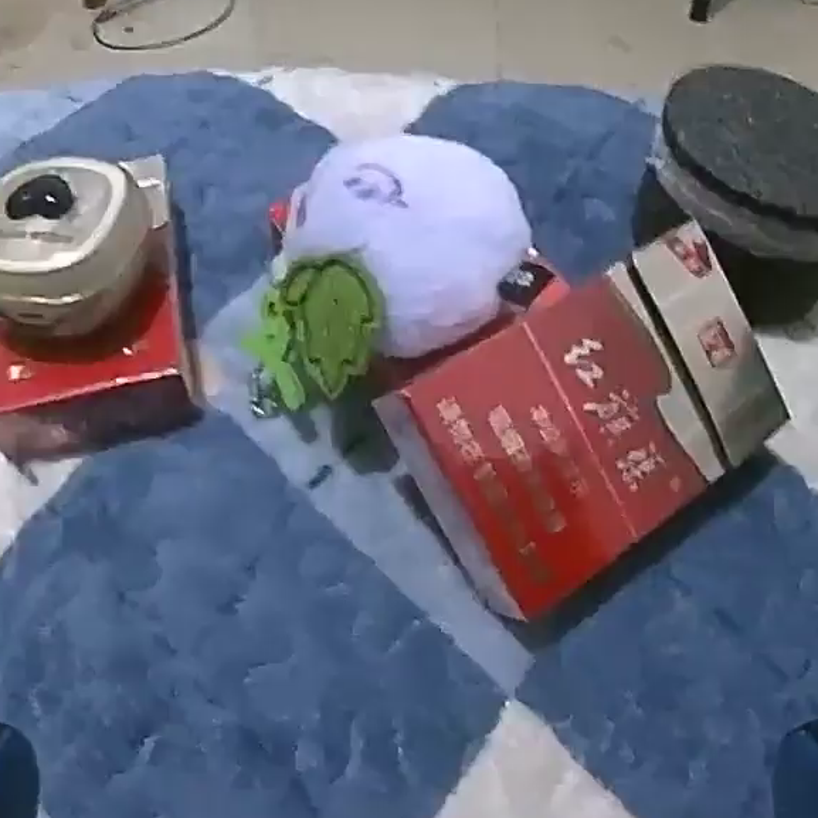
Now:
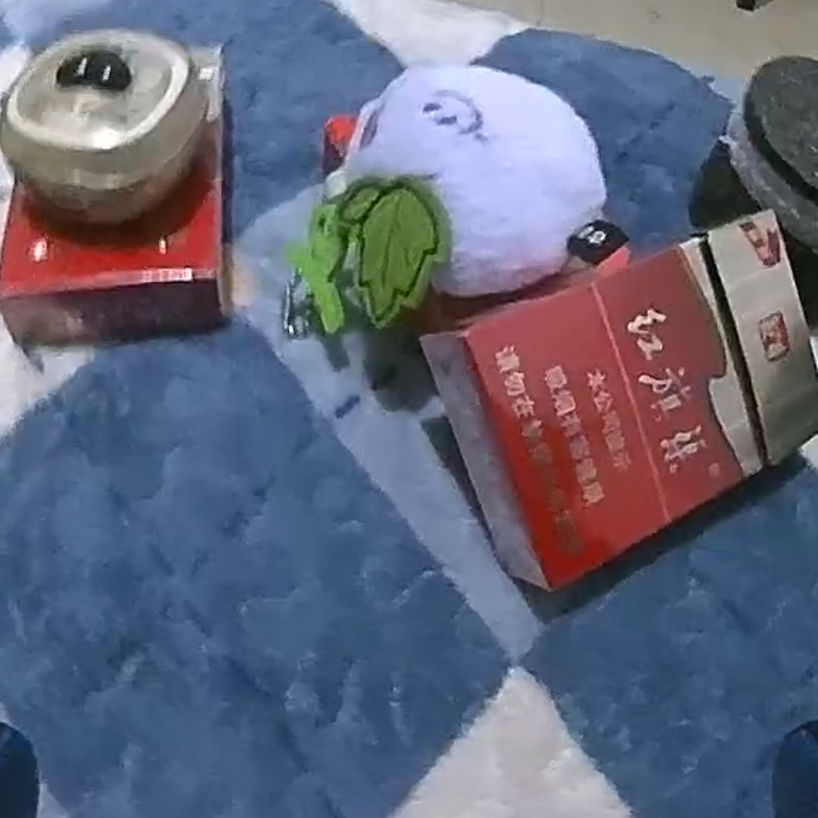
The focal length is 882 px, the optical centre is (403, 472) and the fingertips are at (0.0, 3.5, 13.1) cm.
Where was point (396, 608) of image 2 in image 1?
[389, 659]
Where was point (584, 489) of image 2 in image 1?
[546, 521]
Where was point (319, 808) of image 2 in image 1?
out of view
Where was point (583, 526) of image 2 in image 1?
[550, 556]
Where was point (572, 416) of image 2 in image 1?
[521, 453]
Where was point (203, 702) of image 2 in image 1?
[219, 769]
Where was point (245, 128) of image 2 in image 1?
[199, 226]
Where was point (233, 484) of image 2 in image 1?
[224, 564]
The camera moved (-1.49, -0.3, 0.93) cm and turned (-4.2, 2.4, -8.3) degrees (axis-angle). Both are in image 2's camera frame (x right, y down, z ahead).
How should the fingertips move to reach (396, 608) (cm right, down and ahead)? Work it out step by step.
In image 1: (389, 659)
Lens distortion: small
With the camera's turn undone = (389, 659) rotated by (4.2, -2.4, 8.3) degrees = (331, 586)
Disparity in x = 331 - 396 = -65 px
Pixels from centre = 331 - 403 = -72 px
Depth = (focal length · move right - pixels from centre · move ahead) / disparity = (882 · (-1.49) - (-72) · 0.93) / (-65) = (-1314.18 - (-66.96)) / (-65) = -1247.22 / (-65) = 19.2 cm
Right of the camera = (x - centre x) · depth / focal length = (396 - 403) · 19.2 / 882 = -0.2 cm
Down from the camera = (y - centre y) · depth / focal length = (608 - 472) · 19.2 / 882 = 3.0 cm
Offset = (right, down, depth) - fingertips = (-0.2, 3.0, 19.2) - (0.0, 3.5, 13.1) = (-0.2, -0.5, 6.1) cm
Between the fingers? no
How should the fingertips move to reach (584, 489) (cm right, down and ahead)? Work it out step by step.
In image 1: (546, 521)
Lens distortion: small
With the camera's turn undone = (546, 521) rotated by (4.2, -2.4, 8.3) degrees = (504, 474)
Disparity in x = 504 - 584 = -80 px
Pixels from centre = 504 - 403 = 101 px
Depth = (focal length · move right - pixels from centre · move ahead) / disparity = (882 · (-1.49) - 101 · 0.93) / (-80) = (-1314.18 - 93.93) / (-80) = -1408.11 / (-80) = 17.6 cm
Right of the camera = (x - centre x) · depth / focal length = (584 - 403) · 17.6 / 882 = 3.6 cm
Down from the camera = (y - centre y) · depth / focal length = (489 - 472) · 17.6 / 882 = 0.3 cm
Offset = (right, down, depth) - fingertips = (3.6, 0.3, 17.6) - (0.0, 3.5, 13.1) = (3.6, -3.2, 4.5) cm
Between the fingers? no
